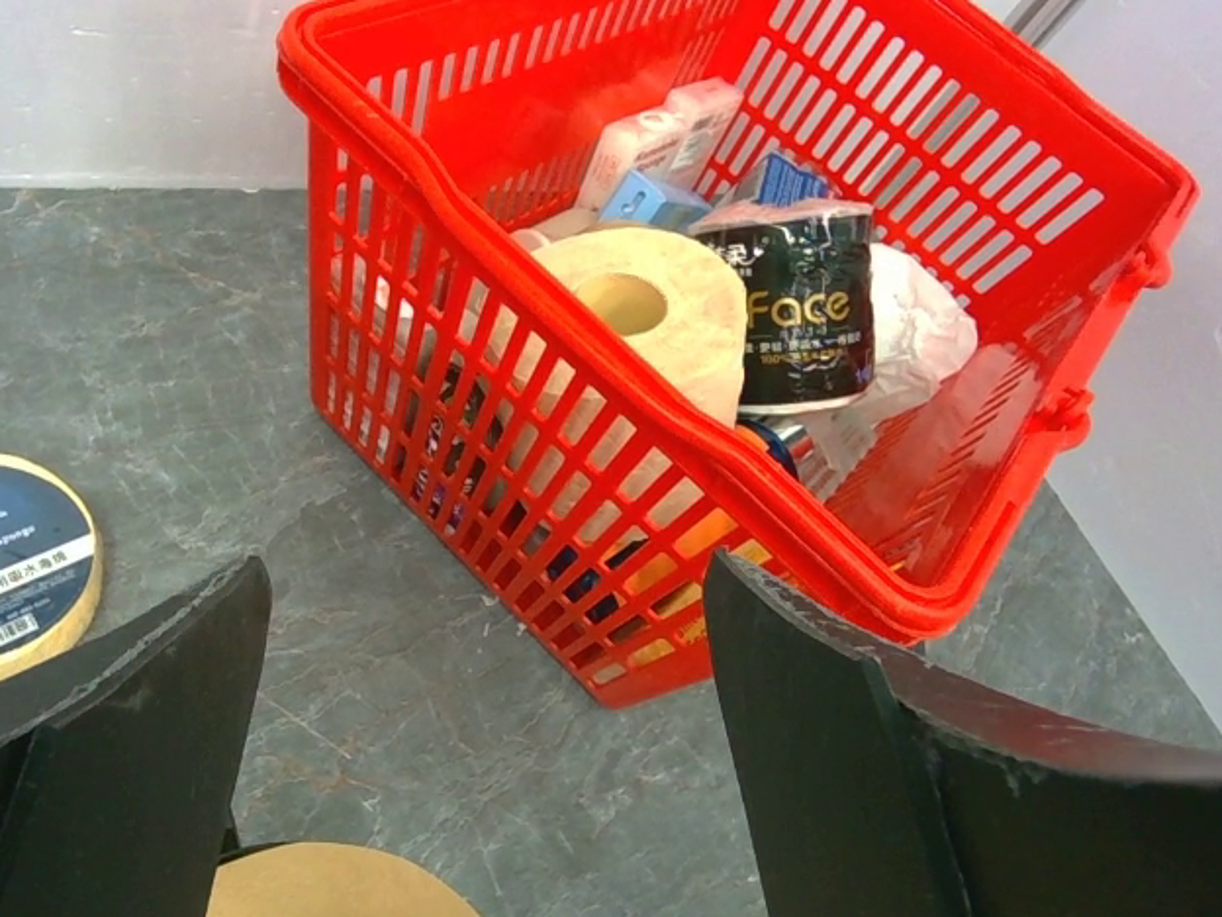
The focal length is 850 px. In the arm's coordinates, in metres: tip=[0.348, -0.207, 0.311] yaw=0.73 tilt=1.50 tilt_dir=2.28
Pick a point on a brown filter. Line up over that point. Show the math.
Brown filter: at (328, 900)
Going straight down, the gripper lands at: (302, 876)
Offset right in the picture ≈ -0.009 m (measured parallel to the ground, though from here the point appears right of the landing spot)
Offset up in the picture ≈ -0.037 m
Picture right, in the arm's axes = (cos(yaw), sin(yaw)) = (cos(0.73), sin(0.73)) = (0.745, 0.667)
Picture up, in the arm's axes = (-sin(yaw), cos(yaw)) = (-0.667, 0.745)
Move = offset right * picture right + offset up * picture up = -0.009 * (0.745, 0.667) + (-0.037) * (-0.667, 0.745) = (0.018, -0.034) m
Target = tip + move = (0.348, -0.207) + (0.018, -0.034) = (0.366, -0.241) m
Length of the move = sqrt(0.018^2 + (-0.034)^2) = 0.038 m
Already lined up (within 0.02 m)? 0.038 >= 0.02, so no
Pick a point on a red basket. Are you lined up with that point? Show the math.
Red basket: at (907, 590)
Going straight down, the gripper lands at: (302, 876)
Offset right in the picture ≈ 0.149 m
Offset up in the picture ≈ 0.047 m
Picture right, in the arm's axes = (cos(yaw), sin(yaw)) = (cos(0.73), sin(0.73)) = (0.745, 0.667)
Picture up, in the arm's axes = (-sin(yaw), cos(yaw)) = (-0.667, 0.745)
Move = offset right * picture right + offset up * picture up = 0.149 * (0.745, 0.667) + 0.047 * (-0.667, 0.745) = (0.080, 0.134) m
Target = tip + move = (0.348, -0.207) + (0.080, 0.134) = (0.428, -0.073) m
Length of the move = sqrt(0.080^2 + 0.134^2) = 0.156 m
Lined up (within 0.02 m)? 0.156 >= 0.02, so no
